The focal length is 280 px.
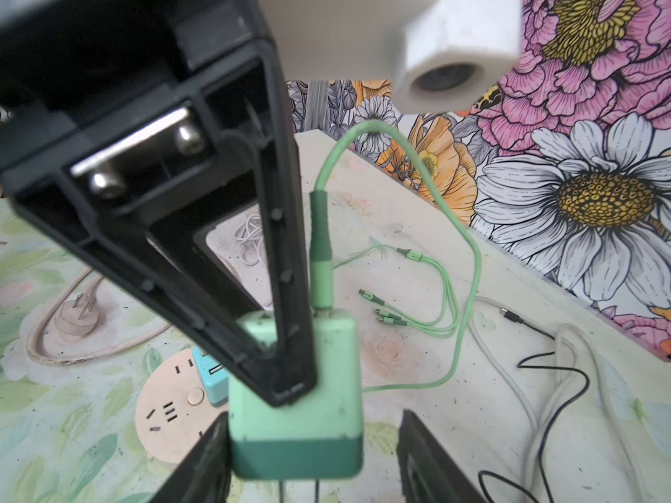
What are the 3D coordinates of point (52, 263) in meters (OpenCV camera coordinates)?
(-0.381, 0.015, 0.353)

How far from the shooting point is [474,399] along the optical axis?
33.2 cm

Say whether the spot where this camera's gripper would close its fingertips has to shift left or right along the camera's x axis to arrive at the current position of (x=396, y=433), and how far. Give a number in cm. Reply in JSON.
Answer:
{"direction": "right", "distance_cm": 6.9}

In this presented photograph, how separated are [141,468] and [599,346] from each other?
582mm

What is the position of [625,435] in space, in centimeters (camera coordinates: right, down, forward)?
(33.2, 19.7, 33.7)

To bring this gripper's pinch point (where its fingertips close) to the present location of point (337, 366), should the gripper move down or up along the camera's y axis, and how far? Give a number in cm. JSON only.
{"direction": "up", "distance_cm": 2.4}

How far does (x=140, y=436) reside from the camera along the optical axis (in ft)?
0.73

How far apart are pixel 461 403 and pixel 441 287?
0.545ft

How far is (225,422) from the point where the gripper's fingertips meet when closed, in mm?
29

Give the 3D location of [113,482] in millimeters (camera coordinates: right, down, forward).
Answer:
(-190, 185, 219)

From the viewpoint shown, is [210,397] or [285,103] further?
[210,397]

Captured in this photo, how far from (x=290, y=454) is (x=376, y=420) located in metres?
0.25

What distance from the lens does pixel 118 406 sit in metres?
0.26

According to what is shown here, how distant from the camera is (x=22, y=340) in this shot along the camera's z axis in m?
0.28

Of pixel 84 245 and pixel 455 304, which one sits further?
pixel 455 304

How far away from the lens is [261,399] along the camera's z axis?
0.07m

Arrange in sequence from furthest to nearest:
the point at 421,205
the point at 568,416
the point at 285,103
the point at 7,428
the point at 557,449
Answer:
the point at 421,205 > the point at 568,416 > the point at 557,449 > the point at 7,428 > the point at 285,103

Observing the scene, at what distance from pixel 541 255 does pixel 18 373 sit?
2.465ft

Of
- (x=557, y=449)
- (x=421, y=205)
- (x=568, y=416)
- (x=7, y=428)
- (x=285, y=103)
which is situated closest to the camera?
(x=285, y=103)

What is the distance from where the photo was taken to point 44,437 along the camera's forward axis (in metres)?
0.23

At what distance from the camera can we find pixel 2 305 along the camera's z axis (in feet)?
0.99

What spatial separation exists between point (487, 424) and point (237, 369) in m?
0.34

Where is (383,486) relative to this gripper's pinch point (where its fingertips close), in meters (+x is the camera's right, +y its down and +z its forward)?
(0.052, 0.149, 0.164)

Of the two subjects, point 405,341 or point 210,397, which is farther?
point 405,341

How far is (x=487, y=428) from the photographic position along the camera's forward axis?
0.31 metres

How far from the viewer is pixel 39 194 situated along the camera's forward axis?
0.06m

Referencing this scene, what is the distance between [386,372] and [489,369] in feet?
0.45
